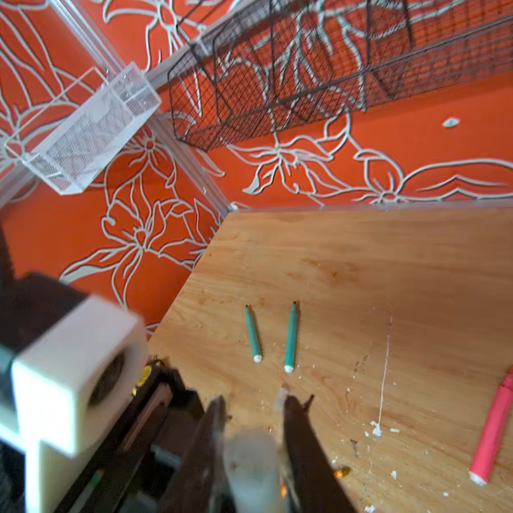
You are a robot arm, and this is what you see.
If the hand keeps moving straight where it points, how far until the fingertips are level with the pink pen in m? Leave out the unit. 0.135
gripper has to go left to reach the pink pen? nope
